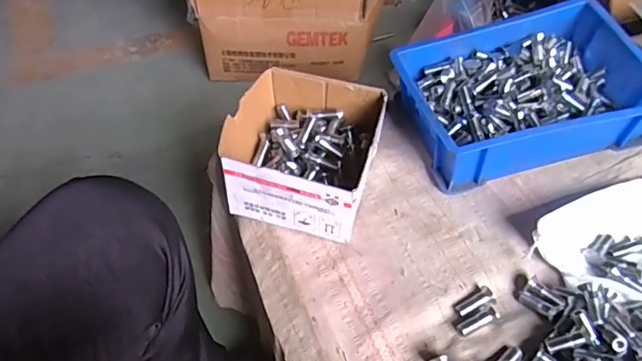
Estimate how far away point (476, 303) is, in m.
0.45
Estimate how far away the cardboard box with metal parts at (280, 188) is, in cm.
51.7
